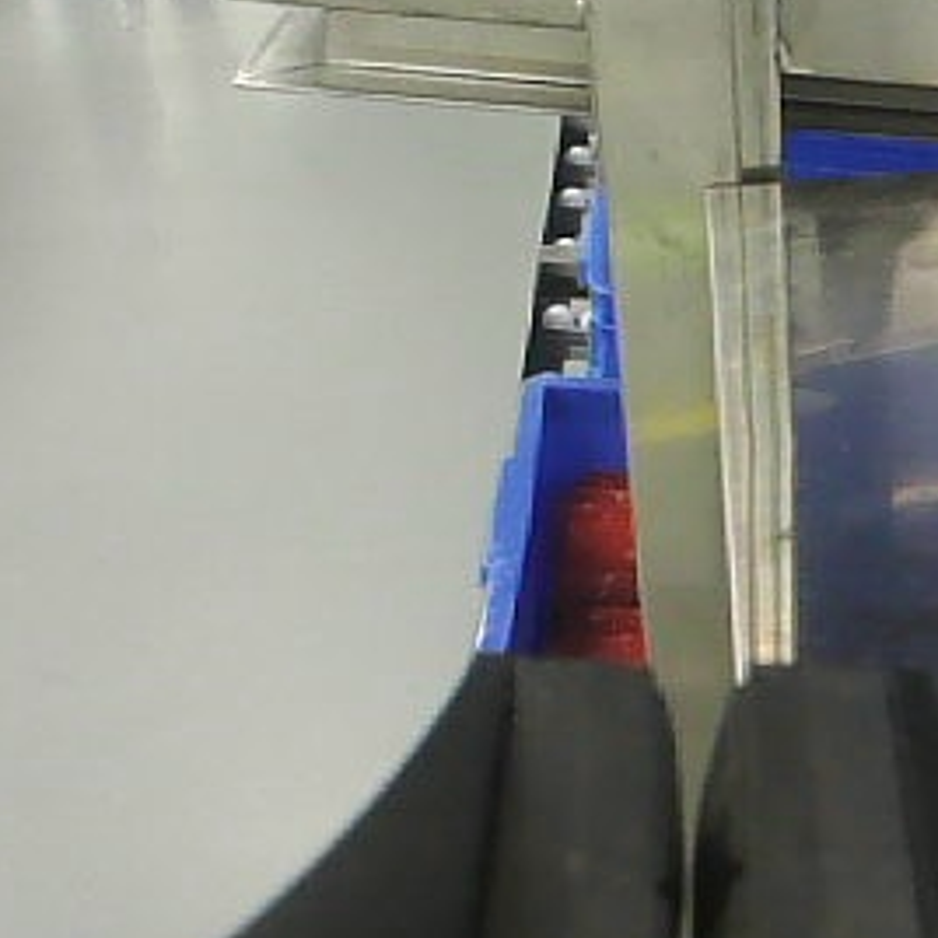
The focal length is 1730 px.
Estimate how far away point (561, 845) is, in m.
0.09
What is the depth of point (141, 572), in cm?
193.8
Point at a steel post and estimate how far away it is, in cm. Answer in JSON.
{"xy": [670, 99], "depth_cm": 58.1}
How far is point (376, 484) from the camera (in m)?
2.09
